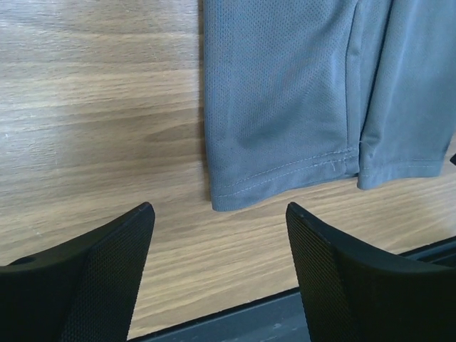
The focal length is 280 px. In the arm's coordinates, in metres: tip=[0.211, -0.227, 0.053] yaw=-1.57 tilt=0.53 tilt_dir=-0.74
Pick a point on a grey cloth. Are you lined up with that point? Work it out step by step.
Grey cloth: at (325, 90)
Where the gripper would land: (197, 175)
Offset right in the picture ~ 0.087 m
Offset up in the picture ~ 0.049 m
Picture right, in the arm's axes = (cos(yaw), sin(yaw)) = (cos(-1.57), sin(-1.57)) = (0.001, -1.000)
Picture up, in the arm's axes = (-sin(yaw), cos(yaw)) = (1.000, 0.001)
Move = offset right * picture right + offset up * picture up = 0.087 * (0.001, -1.000) + 0.049 * (1.000, 0.001) = (0.049, -0.087) m
Goal = tip + move = (0.211, -0.227) + (0.049, -0.087) = (0.260, -0.314) m
Distance to move = sqrt(0.049**2 + (-0.087)**2) = 0.100 m
Lined up (within 0.02 m)? 0.100 >= 0.02, so no
